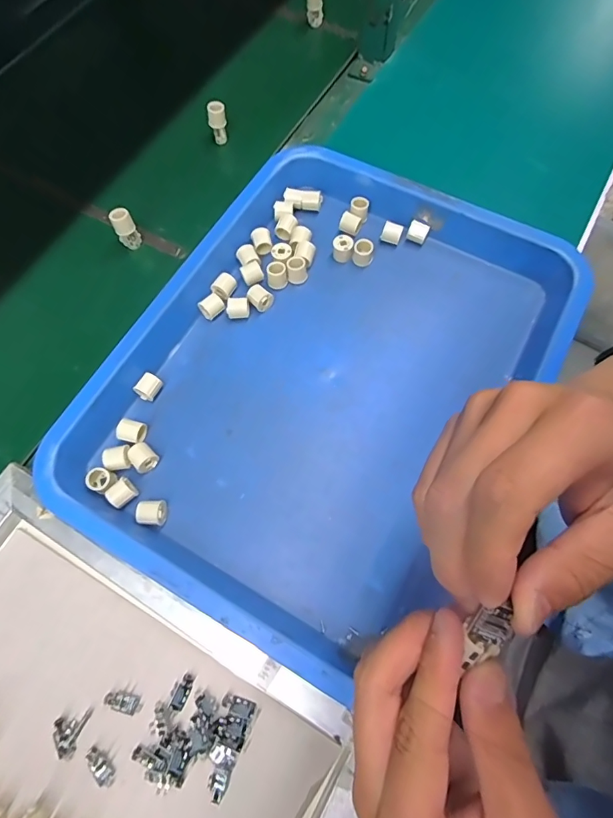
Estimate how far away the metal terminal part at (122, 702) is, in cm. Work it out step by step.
Edges: (105, 695), (141, 707)
Real span ≈ 2.7 cm
Apparent span = sqrt((141 - 105)^2 + (707 - 695)^2) = 38 px
Focal length ≈ 450 px
Distance from the camera = focal length * real span / apparent span = 450 * 2.7 / 38 = 32.0 cm
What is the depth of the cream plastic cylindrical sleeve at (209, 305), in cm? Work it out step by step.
Edges: (201, 314), (222, 299)
Real span ≈ 2.4 cm
Apparent span = sqrt((222 - 201)^2 + (314 - 299)^2) = 26 px
Distance from the camera = focal length * real span / apparent span = 450 * 2.4 / 26 = 41.5 cm
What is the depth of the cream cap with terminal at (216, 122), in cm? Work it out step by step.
Edges: (215, 100), (219, 145)
Real span ≈ 5.3 cm
Apparent span = sqrt((219 - 215)^2 + (145 - 100)^2) = 45 px
Distance from the camera = focal length * real span / apparent span = 450 * 5.3 / 45 = 53.0 cm
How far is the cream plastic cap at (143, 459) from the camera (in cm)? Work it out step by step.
Edges: (130, 446), (153, 469)
Real span ≈ 2.8 cm
Apparent span = sqrt((153 - 130)^2 + (469 - 446)^2) = 33 px
Distance from the camera = focal length * real span / apparent span = 450 * 2.8 / 33 = 38.2 cm
